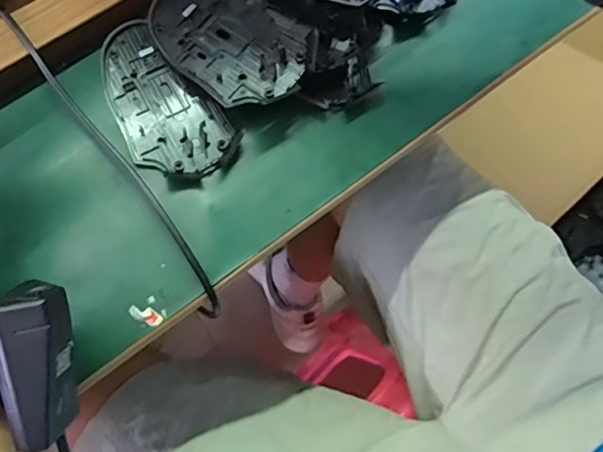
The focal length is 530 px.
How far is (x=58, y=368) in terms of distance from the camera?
0.765 feet

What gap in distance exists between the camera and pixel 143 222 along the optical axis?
0.31 meters

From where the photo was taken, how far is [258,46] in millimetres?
327

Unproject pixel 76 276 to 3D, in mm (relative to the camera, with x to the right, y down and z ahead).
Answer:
(-132, 30, 298)

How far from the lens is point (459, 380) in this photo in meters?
0.49

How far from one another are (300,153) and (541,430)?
0.948 feet

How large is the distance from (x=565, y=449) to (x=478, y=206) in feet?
0.60

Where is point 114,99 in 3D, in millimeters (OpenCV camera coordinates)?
(-121, -82, 320)

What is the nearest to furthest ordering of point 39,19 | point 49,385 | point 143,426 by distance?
point 49,385, point 39,19, point 143,426

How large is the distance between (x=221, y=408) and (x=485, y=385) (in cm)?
21.0

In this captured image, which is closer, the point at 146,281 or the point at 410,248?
the point at 146,281

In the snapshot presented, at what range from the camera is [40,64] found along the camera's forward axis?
11.56 inches

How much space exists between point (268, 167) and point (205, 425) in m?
0.23

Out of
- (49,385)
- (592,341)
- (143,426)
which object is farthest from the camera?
(592,341)

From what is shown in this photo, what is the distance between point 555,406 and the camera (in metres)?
0.47

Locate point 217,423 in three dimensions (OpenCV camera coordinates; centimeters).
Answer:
(-7.2, 15.6, 45.0)

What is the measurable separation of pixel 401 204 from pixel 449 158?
0.07 meters

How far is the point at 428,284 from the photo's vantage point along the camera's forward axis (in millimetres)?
496

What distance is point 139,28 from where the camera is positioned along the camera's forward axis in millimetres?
330

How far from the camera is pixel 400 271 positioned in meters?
0.51

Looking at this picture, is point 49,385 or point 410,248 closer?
point 49,385

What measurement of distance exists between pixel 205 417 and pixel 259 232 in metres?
0.20

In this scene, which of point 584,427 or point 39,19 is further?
point 584,427
